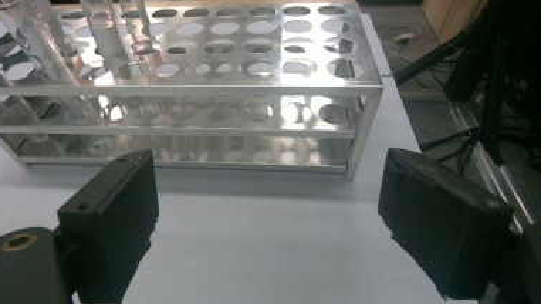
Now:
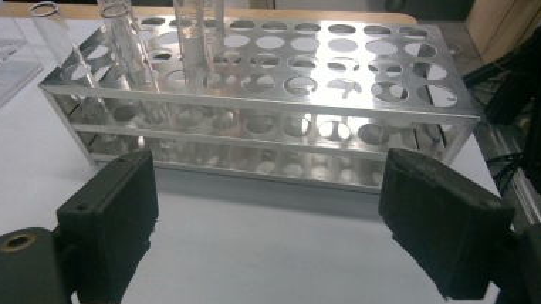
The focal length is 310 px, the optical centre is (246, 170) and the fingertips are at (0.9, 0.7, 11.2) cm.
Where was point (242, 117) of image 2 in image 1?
[183, 105]
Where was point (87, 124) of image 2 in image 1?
[10, 125]
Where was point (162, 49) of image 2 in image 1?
[81, 42]
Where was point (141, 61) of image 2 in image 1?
[56, 54]
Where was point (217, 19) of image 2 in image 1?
[141, 9]
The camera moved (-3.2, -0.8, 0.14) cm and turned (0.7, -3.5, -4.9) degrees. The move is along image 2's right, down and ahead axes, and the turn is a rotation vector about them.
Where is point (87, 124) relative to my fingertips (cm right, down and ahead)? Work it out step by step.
Match in image 1: (10, 125)
Lens distortion: small
With the camera's turn undone = (10, 125) rotated by (-0.7, 3.5, 4.9) degrees = (43, 112)
Disparity in x = 43 - 87 = -44 px
Pixels from centre = 43 - 246 = -203 px
Depth = (focal length * move right - pixels from centre * move ahead) / disparity = (310 * (-3.2) - (-203) * 0.14) / (-44) = (-992 - (-28.42)) / (-44) = -963.58 / (-44) = 21.9 cm
Right of the camera ≈ -11.4 cm
Down from the camera ≈ -3.3 cm
Offset = (right, down, depth) - fingertips = (-11.4, -3.3, 21.9) - (0.9, 0.7, 11.2) = (-12.3, -4.0, 10.7) cm
If I closed now, would that point be between the fingertips? no
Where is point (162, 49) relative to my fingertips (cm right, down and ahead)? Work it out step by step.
Match in image 1: (81, 42)
Lens distortion: small
With the camera's turn undone = (81, 42) rotated by (-0.7, 3.5, 4.9) degrees = (116, 38)
Disparity in x = 116 - 162 = -46 px
Pixels from centre = 116 - 246 = -130 px
Depth = (focal length * move right - pixels from centre * move ahead) / disparity = (310 * (-3.2) - (-130) * 0.14) / (-46) = (-992 - (-18.2)) / (-46) = -973.8 / (-46) = 21.2 cm
Right of the camera = (x - centre x) * depth / focal length = (162 - 246) * 21.2 / 310 = -5.7 cm
Down from the camera = (y - centre y) * depth / focal length = (49 - 170) * 21.2 / 310 = -8.3 cm
Offset = (right, down, depth) - fingertips = (-5.7, -8.3, 21.2) - (0.9, 0.7, 11.2) = (-6.6, -9.0, 10.0) cm
If I closed now, would that point be between the fingertips? no
